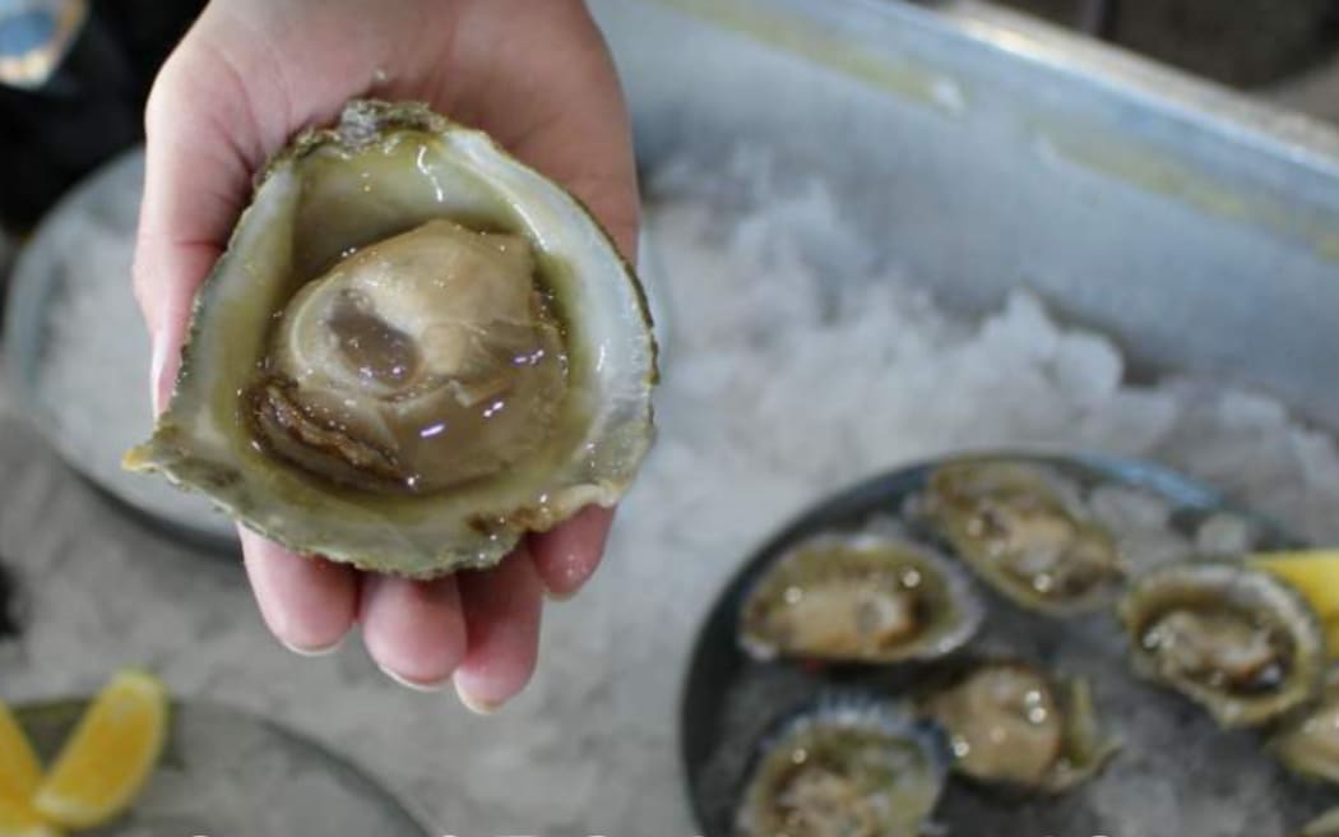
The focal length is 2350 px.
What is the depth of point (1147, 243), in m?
0.863
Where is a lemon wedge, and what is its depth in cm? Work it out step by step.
Location: (107, 754)
Edges: (60, 824), (157, 680)
Size in pixels = √((157 - 60)² + (824 - 680)²) = 174 px
Physical size ≈ 5.5 cm
Distance from the camera = focal length × physical size / size in pixels = 2350 × 5.5 / 174 = 74.3 cm
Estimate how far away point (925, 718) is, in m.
0.762
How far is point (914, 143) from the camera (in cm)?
90.1
